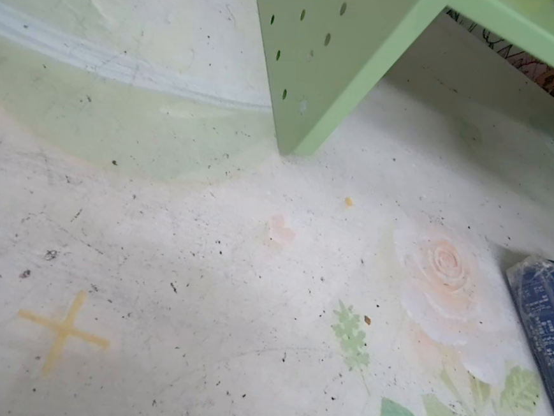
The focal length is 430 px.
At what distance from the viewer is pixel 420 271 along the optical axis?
28.1 centimetres

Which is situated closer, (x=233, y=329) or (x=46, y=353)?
(x=46, y=353)

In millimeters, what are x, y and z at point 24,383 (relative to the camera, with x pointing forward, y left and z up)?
(148, 89, -58)

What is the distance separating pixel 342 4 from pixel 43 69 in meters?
0.149

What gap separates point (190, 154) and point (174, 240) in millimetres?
49

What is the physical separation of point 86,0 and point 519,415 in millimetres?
348

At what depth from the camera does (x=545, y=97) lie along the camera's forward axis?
0.554 m

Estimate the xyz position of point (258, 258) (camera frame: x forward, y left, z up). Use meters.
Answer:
(0.222, 0.010, -0.025)

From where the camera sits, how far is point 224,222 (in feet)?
0.728

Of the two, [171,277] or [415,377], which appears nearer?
[171,277]

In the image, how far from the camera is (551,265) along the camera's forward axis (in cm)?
30.3

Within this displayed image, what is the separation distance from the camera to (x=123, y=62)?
23.7cm

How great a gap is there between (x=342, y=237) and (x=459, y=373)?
0.354 feet

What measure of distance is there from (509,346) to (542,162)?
0.248 metres

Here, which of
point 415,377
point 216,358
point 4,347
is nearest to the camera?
point 4,347

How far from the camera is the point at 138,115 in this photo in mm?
226

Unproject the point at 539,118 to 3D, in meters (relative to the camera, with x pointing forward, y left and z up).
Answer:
(0.510, -0.306, 0.096)

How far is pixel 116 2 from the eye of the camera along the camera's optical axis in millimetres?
255

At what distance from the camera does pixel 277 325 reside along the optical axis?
209mm

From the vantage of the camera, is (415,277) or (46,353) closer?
(46,353)

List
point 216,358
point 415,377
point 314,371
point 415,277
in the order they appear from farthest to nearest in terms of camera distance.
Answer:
point 415,277
point 415,377
point 314,371
point 216,358

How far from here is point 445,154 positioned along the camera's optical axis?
367 millimetres

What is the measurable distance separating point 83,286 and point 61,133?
70 millimetres
